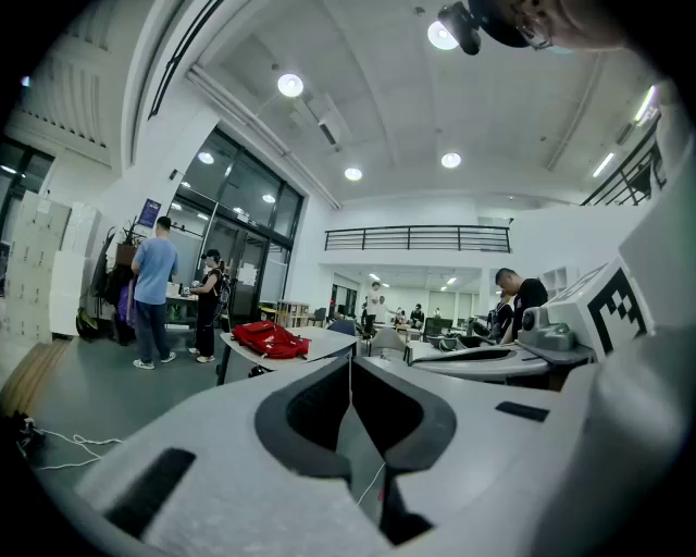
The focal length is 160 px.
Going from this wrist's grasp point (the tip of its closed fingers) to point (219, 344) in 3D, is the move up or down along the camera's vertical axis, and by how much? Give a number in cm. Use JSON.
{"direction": "down", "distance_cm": 115.2}

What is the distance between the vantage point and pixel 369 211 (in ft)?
18.30

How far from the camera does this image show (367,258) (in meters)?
5.30

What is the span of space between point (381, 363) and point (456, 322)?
20.141 ft

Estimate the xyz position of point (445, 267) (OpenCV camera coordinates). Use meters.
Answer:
(2.776, -0.301, 4.271)

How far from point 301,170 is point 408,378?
550.2cm

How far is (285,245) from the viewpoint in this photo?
15.906ft

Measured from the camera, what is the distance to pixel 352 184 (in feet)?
16.96

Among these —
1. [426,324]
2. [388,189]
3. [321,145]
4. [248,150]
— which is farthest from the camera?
[388,189]

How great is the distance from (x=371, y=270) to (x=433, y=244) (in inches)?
87.75

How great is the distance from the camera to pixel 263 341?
942 millimetres

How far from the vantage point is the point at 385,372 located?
81mm

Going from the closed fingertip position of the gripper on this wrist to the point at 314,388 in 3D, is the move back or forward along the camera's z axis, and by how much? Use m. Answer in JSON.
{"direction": "back", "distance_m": 0.042}

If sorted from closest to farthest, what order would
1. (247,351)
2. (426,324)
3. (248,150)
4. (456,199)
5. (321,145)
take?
1. (247,351)
2. (426,324)
3. (248,150)
4. (321,145)
5. (456,199)

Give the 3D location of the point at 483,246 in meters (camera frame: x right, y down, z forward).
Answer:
(3.843, -0.887, 3.845)

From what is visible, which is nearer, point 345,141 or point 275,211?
point 345,141

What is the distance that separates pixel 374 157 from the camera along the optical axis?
3978 millimetres

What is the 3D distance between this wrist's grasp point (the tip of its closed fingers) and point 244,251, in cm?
443.7

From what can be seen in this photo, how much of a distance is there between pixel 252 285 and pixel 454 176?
6427 millimetres

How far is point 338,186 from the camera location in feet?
17.63

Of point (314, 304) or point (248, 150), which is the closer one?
point (248, 150)

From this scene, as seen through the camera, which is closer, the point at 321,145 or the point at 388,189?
the point at 321,145

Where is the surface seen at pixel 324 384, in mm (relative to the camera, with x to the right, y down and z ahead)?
(-12, 55, 76)

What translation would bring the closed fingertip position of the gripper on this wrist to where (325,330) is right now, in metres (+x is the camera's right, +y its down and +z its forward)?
(-0.254, 0.538, 1.680)

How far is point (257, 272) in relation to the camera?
4.06 meters

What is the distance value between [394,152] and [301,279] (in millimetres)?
4560

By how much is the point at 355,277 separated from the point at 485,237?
4638 mm
